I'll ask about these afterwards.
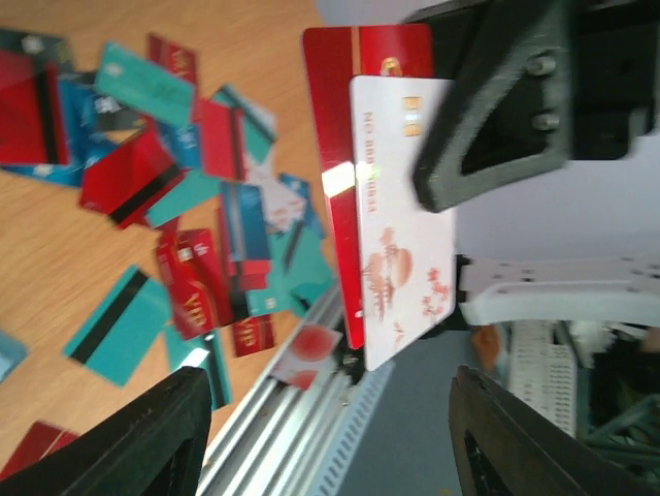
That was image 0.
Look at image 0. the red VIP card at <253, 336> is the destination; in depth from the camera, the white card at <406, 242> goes farther
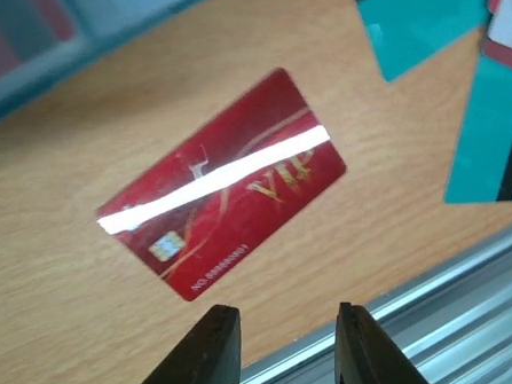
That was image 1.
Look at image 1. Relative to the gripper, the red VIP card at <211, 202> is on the left.
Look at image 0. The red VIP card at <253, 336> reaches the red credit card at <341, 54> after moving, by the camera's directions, 7.8 centimeters right, 13.7 centimeters up and 31.7 centimeters back.
